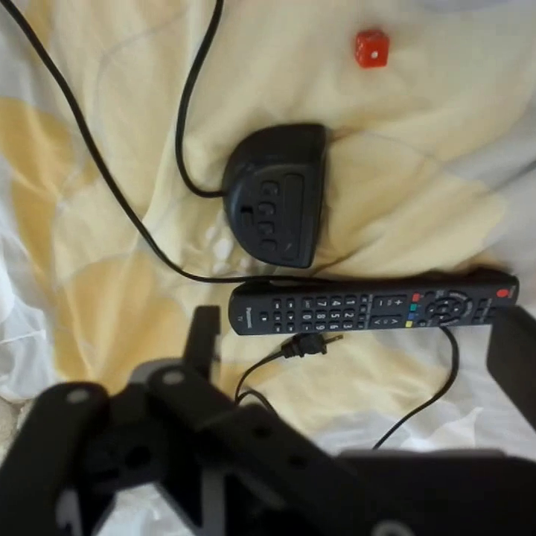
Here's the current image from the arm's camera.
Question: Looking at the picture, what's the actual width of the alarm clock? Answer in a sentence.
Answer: Measured across, the alarm clock comes to 6.8 cm.

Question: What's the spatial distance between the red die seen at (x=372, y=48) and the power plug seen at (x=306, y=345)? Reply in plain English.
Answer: Straight-line distance, the red die to the power plug: 23.6 cm.

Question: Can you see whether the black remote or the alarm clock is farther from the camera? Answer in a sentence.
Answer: Between the alarm clock and the black remote, the one that lies farther from the camera is the black remote.

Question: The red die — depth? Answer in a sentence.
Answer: The estimated depth of the red die from the camera is 30.7 cm.

